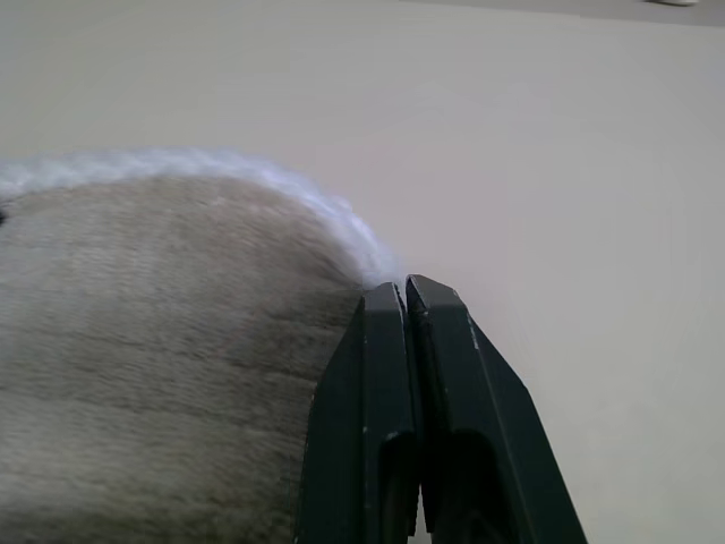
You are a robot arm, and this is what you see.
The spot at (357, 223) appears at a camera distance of 11 centimeters.
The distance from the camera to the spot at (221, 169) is 11 centimeters.
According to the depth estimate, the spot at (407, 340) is 8 centimeters from the camera.
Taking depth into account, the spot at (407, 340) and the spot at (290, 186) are 5 centimeters apart.
